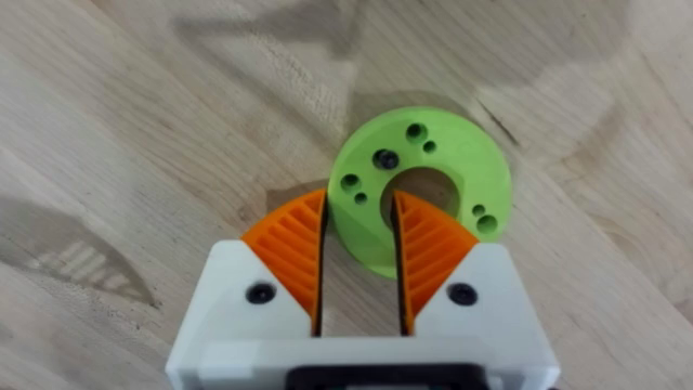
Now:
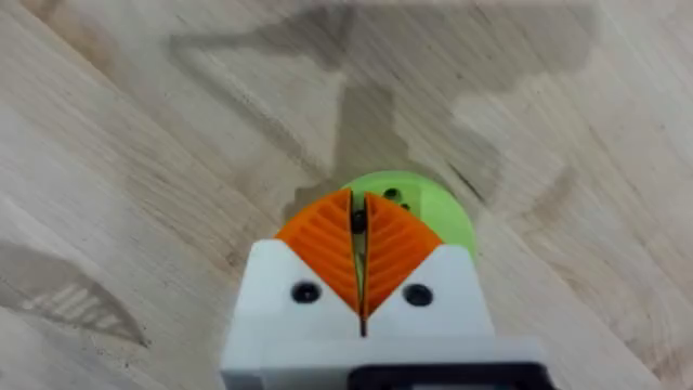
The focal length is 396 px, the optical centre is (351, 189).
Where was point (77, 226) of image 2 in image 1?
[80, 179]
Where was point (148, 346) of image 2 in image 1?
[159, 307]
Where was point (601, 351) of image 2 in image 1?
[647, 314]
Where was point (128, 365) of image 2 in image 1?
[139, 328]
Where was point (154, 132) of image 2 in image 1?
[156, 73]
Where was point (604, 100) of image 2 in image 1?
[661, 23]
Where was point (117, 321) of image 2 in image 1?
[126, 281]
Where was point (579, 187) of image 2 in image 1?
[628, 128]
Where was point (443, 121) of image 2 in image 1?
[473, 53]
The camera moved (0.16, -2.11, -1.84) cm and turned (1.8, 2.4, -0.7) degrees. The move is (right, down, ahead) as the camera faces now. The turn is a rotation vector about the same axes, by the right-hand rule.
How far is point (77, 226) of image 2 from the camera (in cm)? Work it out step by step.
In image 1: (80, 179)
Lens distortion: small
With the camera's turn undone = (80, 179) rotated by (-1.8, -2.4, 0.7) degrees = (55, 188)
Parallax in y = 188 - 226 = -38 px
Pixels from centre = 188 - 189 = -1 px
Depth = (focal length * move down - pixels from centre * move ahead) / parallax = (396 * (-2.11) - (-1) * (-1.84)) / (-38) = (-835.56 - 1.84) / (-38) = -837.4 / (-38) = 22.0 cm
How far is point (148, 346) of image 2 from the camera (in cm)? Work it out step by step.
In image 1: (159, 307)
Lens distortion: small
With the camera's turn undone = (159, 307) rotated by (-1.8, -2.4, 0.7) degrees = (134, 321)
Parallax in y = 321 - 346 = -25 px
Pixels from centre = 321 - 189 = 132 px
Depth = (focal length * move down - pixels from centre * move ahead) / parallax = (396 * (-2.11) - 132 * (-1.84)) / (-25) = (-835.56 - (-242.88)) / (-25) = -592.68 / (-25) = 23.7 cm
